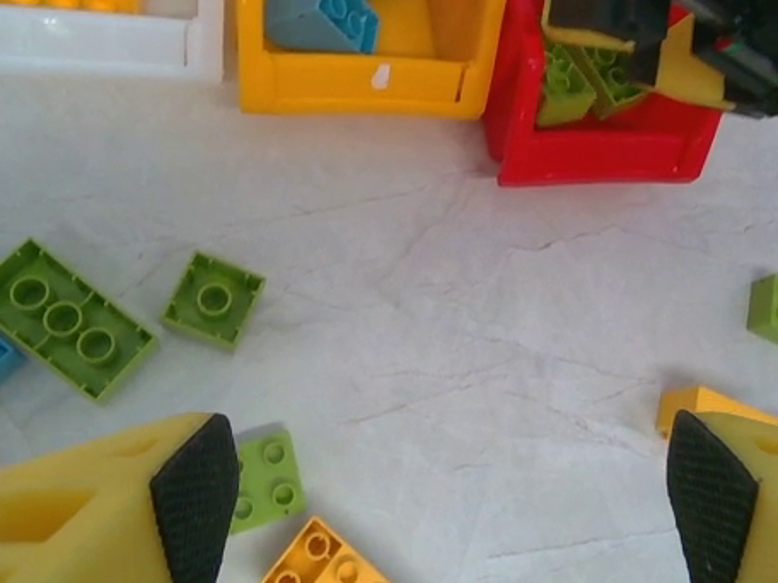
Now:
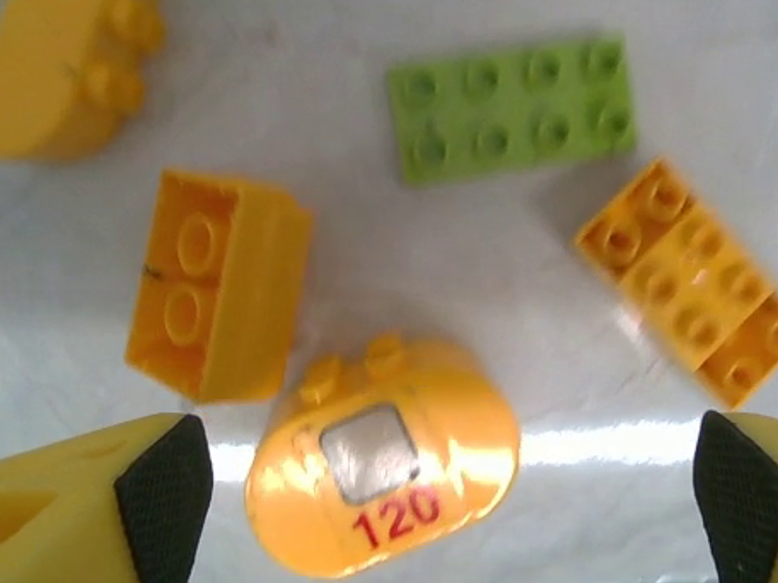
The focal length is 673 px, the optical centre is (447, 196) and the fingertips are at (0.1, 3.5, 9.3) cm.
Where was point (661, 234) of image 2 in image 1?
[318, 574]
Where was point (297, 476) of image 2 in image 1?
out of view
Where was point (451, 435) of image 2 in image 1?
out of view
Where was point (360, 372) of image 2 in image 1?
out of view
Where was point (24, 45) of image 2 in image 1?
out of view
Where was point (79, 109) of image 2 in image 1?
out of view
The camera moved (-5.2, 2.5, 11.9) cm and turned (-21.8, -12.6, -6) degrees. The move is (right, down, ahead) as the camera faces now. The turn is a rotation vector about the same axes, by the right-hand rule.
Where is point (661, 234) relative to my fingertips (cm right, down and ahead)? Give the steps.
In image 1: (318, 574)
Lens distortion: small
Without the rotation = (318, 574) rotated by (21.8, 12.6, 6) degrees = (454, 275)
Disparity in x = 454 - 661 = -207 px
Pixels from centre = 454 - 447 = 7 px
Depth = (focal length * move right - pixels from centre * move ahead) / disparity = (673 * (-5.2) - 7 * 11.9) / (-207) = (-3499.6 - 83.3) / (-207) = -3582.9 / (-207) = 17.3 cm
Right of the camera = (x - centre x) * depth / focal length = (661 - 447) * 17.3 / 673 = 5.5 cm
Down from the camera = (y - centre y) * depth / focal length = (234 - 196) * 17.3 / 673 = 1.0 cm
Offset = (right, down, depth) - fingertips = (5.5, 1.0, 17.3) - (0.1, 3.5, 9.3) = (5.4, -2.5, 8.0) cm
Between the fingers? no
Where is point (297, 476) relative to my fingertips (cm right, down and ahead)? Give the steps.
In image 1: out of view, so can't triangulate
Depth: about 14.6 cm
Right of the camera = (x - centre x) * depth / focal length = (297 - 447) * 14.6 / 673 = -3.3 cm
Down from the camera = (y - centre y) * depth / focal length = (476 - 196) * 14.6 / 673 = 6.1 cm
Offset = (right, down, depth) - fingertips = (-3.3, 6.1, 14.6) - (0.1, 3.5, 9.3) = (-3.4, 2.6, 5.3) cm
Between the fingers? no
